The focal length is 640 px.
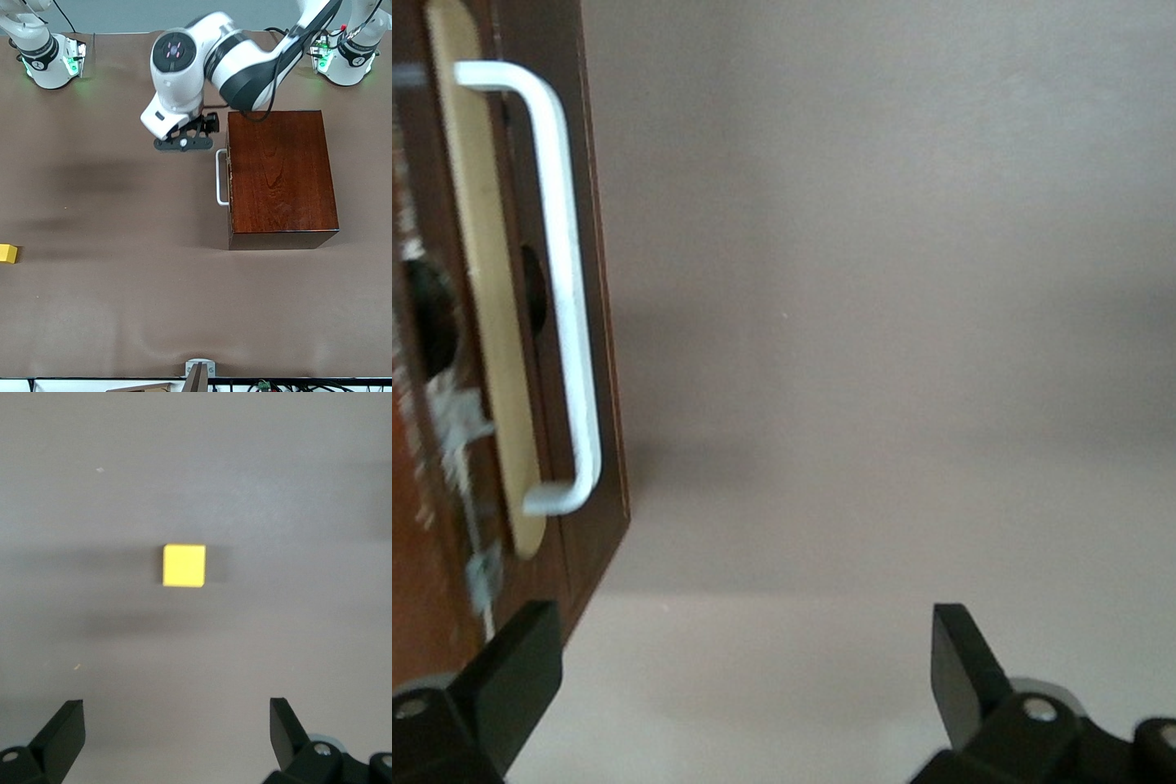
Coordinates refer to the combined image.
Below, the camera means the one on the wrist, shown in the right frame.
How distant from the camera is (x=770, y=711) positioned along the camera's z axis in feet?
1.55

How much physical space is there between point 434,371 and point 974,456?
31.8 centimetres

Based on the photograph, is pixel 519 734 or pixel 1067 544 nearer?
pixel 519 734

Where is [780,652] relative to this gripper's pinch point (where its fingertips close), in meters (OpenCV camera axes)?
(0.007, 0.125, 0.293)

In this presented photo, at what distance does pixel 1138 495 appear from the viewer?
0.41 metres

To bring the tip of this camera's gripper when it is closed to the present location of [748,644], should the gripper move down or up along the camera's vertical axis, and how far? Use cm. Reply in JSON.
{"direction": "down", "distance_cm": 11.9}

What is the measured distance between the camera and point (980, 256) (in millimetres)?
375

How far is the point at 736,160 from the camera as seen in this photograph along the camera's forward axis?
1.199 feet

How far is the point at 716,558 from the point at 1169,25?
0.41 metres

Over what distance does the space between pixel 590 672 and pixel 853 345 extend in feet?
1.02

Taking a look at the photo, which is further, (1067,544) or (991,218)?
(1067,544)

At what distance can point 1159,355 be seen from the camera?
38.7 cm

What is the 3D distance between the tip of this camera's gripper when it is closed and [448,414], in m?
0.12

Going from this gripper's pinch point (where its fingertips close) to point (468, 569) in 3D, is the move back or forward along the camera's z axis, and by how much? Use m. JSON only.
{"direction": "forward", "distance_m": 0.056}

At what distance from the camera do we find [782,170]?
0.37 m

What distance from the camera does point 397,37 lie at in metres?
0.19

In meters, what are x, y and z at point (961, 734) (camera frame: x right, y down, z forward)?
(0.035, 0.067, 0.122)

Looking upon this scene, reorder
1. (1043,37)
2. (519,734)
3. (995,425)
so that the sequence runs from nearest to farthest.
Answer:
(519,734), (1043,37), (995,425)

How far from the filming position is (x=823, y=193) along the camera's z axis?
14.51 inches

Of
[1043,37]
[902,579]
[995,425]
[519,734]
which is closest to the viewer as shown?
[519,734]

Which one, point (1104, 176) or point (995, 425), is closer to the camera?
point (1104, 176)

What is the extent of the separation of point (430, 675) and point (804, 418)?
0.813ft

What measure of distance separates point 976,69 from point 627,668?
0.46 metres

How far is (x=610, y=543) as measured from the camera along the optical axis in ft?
1.25

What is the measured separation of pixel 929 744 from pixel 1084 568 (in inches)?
7.14

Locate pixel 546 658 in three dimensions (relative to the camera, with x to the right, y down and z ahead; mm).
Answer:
(-54, 61, 144)

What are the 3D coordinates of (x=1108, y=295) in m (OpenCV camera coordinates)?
(0.195, -0.058, 0.378)
